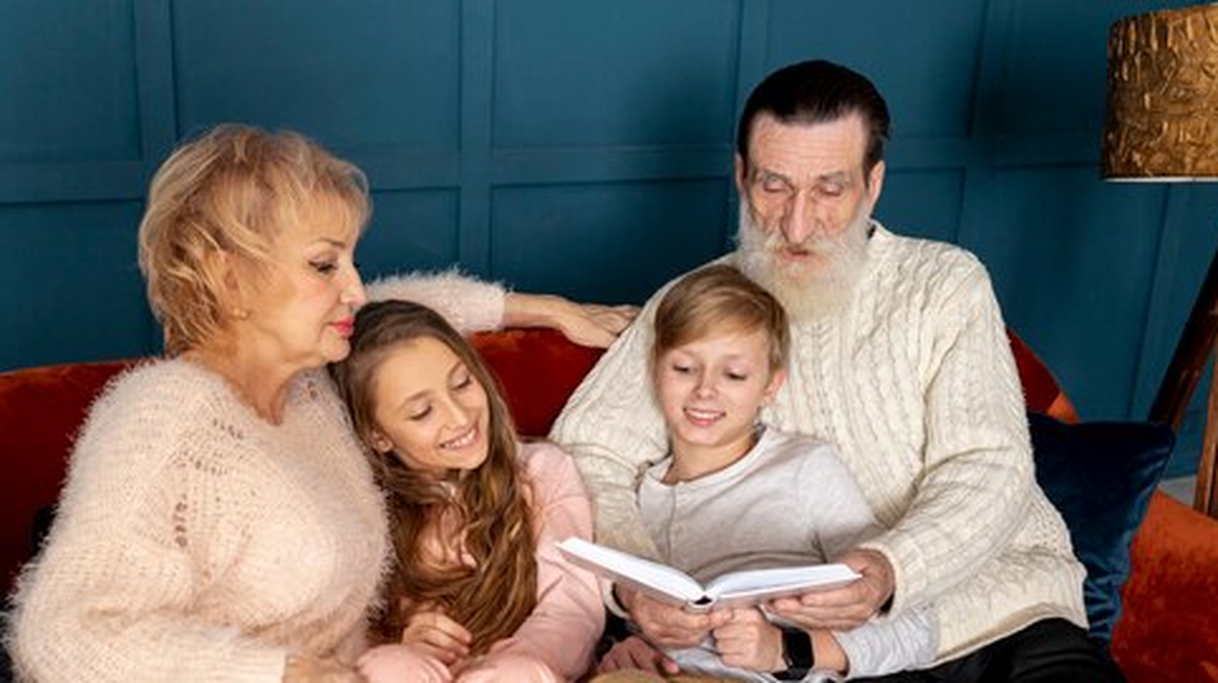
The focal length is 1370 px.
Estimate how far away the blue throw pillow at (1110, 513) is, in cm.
220.1
